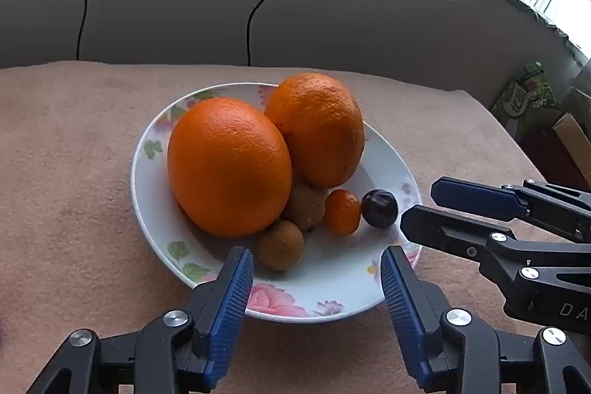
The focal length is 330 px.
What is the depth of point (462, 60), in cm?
64.0
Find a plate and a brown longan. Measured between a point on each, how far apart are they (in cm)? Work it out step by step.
Plate: pixel (145, 182), depth ~ 15.8 cm
Brown longan: pixel (279, 245), depth ~ 16.7 cm
Offset across the image ~ 7.7 cm
Depth offset = 16.7 - 15.8 = 0.9 cm
Distance = sqrt(offset across the image**2 + depth offset**2) = sqrt(7.7**2 + 0.9**2) = 7.8 cm
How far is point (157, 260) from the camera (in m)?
0.160
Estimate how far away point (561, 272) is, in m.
0.096
